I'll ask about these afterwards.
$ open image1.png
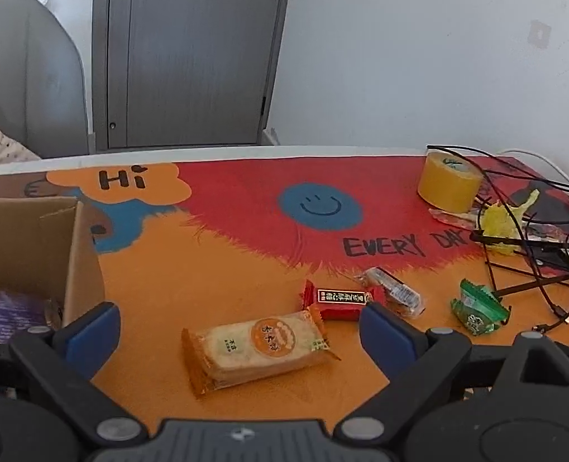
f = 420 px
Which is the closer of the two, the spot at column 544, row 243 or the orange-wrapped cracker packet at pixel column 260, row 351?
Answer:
The orange-wrapped cracker packet at pixel column 260, row 351
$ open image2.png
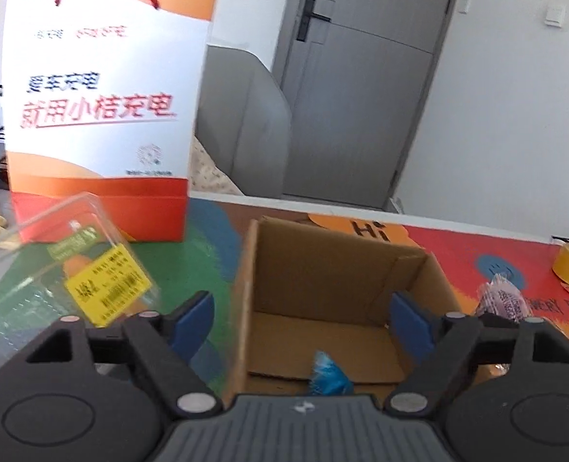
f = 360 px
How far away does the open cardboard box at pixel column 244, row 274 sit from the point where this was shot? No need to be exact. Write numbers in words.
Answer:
Twenty-three centimetres
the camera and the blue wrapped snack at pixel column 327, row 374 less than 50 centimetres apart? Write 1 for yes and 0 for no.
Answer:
1
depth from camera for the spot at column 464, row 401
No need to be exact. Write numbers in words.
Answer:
Six centimetres
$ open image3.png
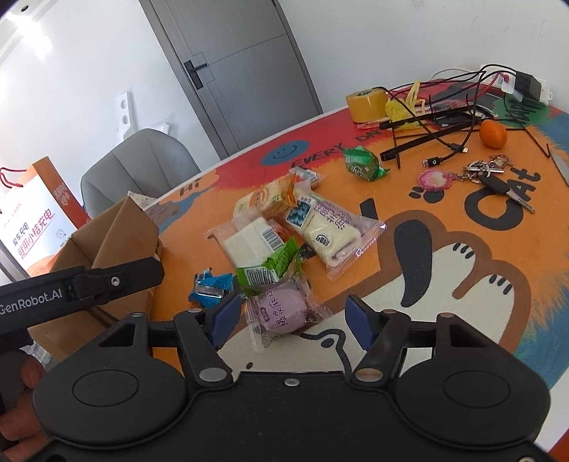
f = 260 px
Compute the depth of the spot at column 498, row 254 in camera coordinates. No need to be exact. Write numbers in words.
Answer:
Seventeen centimetres
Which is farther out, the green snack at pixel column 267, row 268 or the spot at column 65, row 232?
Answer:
The spot at column 65, row 232
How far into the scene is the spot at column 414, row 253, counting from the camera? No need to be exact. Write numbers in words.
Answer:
Twenty-one centimetres
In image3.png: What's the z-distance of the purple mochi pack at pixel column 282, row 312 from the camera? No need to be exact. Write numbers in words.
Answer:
Nineteen centimetres
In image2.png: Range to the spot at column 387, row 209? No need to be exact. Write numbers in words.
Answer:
Two hundred fifteen centimetres
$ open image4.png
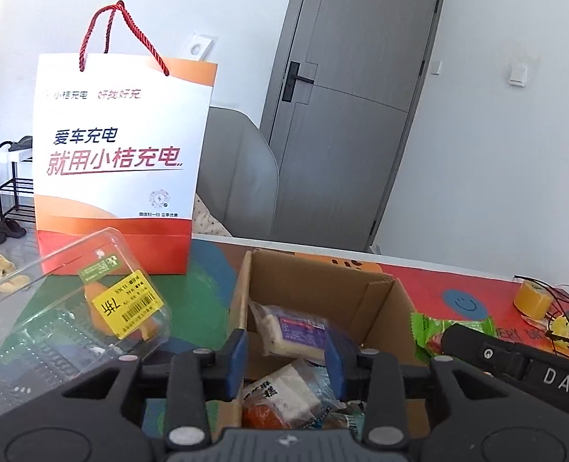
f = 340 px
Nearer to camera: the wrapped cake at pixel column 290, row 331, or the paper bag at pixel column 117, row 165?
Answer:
The wrapped cake
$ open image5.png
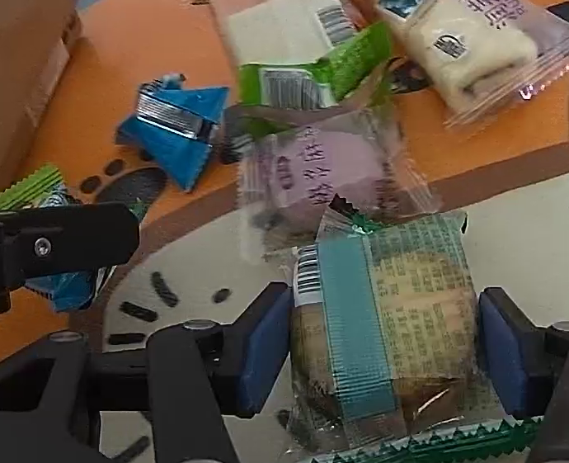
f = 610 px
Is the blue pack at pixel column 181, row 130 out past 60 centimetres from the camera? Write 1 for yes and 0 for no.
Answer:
0
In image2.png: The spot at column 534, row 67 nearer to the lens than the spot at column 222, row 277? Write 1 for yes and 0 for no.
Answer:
0
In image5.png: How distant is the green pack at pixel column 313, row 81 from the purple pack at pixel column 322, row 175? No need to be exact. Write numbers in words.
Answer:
Four centimetres
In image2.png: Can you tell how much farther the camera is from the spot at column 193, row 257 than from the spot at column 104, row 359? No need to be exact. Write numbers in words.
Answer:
Thirty centimetres
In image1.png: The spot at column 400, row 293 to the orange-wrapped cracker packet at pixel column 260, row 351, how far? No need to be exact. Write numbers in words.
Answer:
Fourteen centimetres
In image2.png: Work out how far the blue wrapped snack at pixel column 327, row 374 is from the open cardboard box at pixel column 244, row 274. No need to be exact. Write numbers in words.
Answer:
Nine centimetres
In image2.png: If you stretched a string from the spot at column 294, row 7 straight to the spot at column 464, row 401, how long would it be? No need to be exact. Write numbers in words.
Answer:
One hundred eighty-six centimetres
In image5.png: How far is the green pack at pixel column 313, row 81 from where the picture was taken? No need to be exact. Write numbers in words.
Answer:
Twenty-one centimetres
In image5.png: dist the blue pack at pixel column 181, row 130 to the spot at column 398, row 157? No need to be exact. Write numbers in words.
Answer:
Nine centimetres
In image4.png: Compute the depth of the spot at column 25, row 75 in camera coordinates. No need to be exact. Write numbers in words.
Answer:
One hundred forty-four centimetres
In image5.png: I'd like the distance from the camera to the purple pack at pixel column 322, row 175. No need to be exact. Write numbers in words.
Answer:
Nineteen centimetres
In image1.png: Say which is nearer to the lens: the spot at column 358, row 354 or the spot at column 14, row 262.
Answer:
The spot at column 14, row 262
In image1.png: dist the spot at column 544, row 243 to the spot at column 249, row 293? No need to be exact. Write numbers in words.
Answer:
Thirty-nine centimetres
